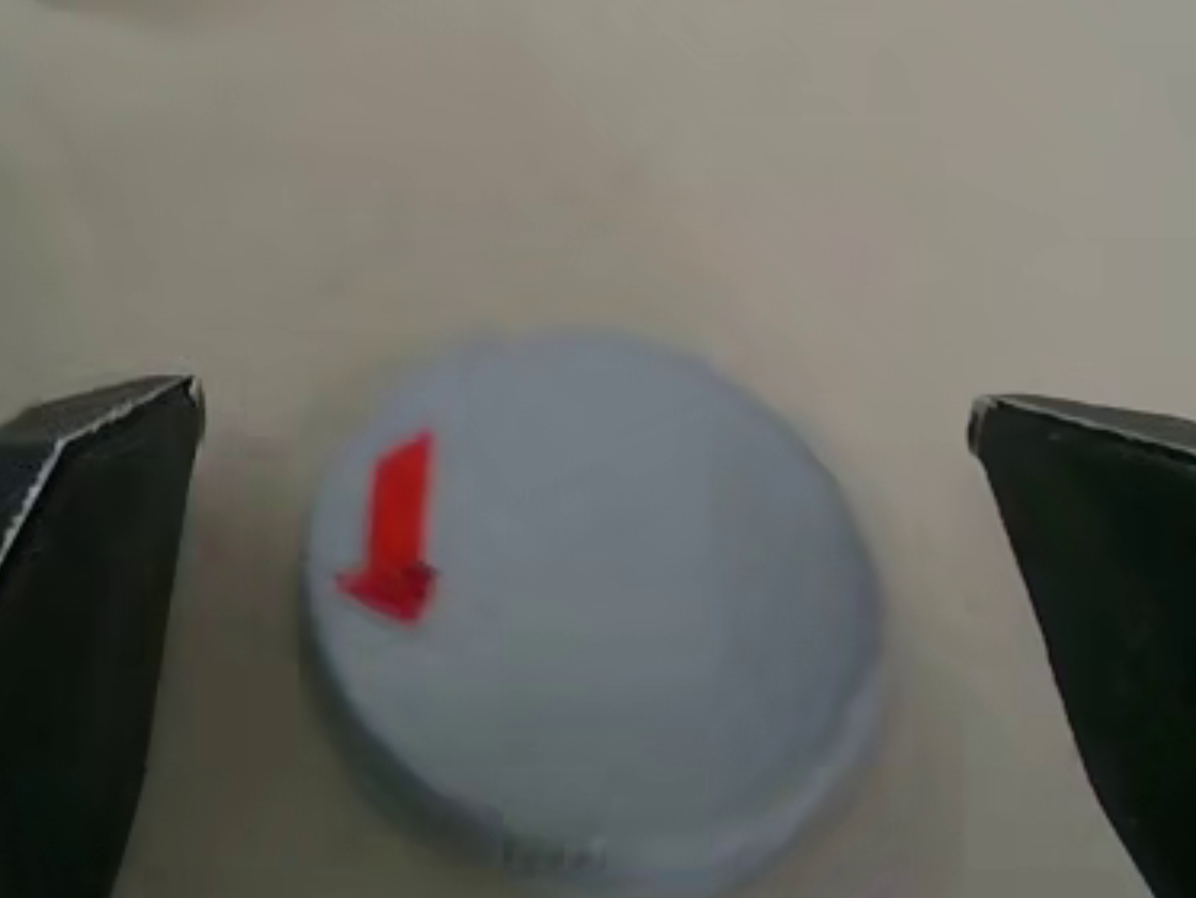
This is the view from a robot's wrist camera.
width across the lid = 46 mm
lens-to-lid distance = 99 mm
